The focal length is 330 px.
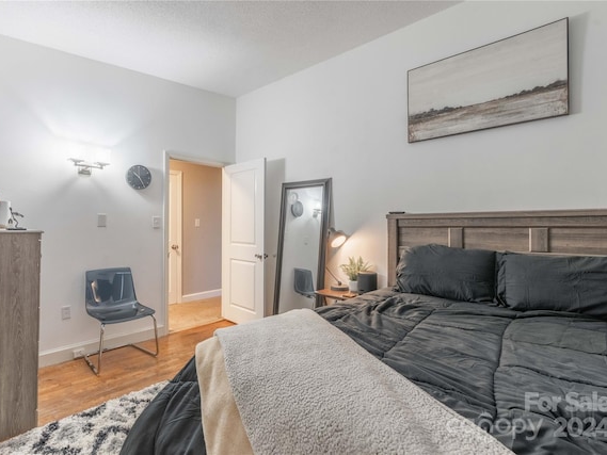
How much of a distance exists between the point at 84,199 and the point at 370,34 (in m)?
2.98

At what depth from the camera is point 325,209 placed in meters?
3.26

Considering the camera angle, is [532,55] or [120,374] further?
[120,374]

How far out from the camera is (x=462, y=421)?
71 centimetres

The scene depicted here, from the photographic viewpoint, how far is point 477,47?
238 cm

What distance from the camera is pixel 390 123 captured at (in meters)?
2.83

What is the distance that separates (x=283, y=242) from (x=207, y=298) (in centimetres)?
236

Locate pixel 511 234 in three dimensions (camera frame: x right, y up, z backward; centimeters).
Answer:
(134, -5, -219)

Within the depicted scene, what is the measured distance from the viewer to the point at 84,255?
3036mm

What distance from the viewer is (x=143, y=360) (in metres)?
2.91

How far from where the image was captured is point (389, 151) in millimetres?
2831

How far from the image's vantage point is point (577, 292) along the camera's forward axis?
1630 millimetres

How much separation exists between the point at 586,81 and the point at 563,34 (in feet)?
1.04

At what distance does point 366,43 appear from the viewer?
2.99m

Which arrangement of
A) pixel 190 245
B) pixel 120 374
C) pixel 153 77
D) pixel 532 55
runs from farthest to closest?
1. pixel 190 245
2. pixel 153 77
3. pixel 120 374
4. pixel 532 55

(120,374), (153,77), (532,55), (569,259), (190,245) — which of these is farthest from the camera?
(190,245)

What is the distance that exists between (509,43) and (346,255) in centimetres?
199

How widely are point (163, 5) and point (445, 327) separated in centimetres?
275

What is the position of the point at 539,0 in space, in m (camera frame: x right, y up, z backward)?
(1.48, 1.43, -2.13)

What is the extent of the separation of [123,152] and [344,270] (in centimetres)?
246

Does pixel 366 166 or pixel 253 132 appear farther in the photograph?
pixel 253 132

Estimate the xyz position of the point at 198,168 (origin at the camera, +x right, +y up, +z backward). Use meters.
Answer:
(-1.66, 0.93, -5.21)

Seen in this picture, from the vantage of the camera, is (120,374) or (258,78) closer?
(120,374)
